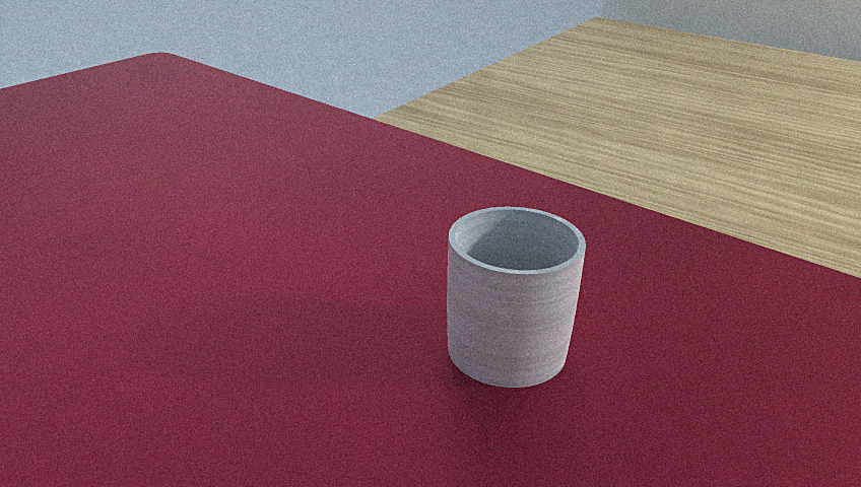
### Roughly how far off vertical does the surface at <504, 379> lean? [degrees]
4

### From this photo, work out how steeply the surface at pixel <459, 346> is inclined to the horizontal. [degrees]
87

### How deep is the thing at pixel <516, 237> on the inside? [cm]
4.2

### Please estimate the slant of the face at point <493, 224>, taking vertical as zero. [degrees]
0

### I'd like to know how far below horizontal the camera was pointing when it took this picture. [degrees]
30

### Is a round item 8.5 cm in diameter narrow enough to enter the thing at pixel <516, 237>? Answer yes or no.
No

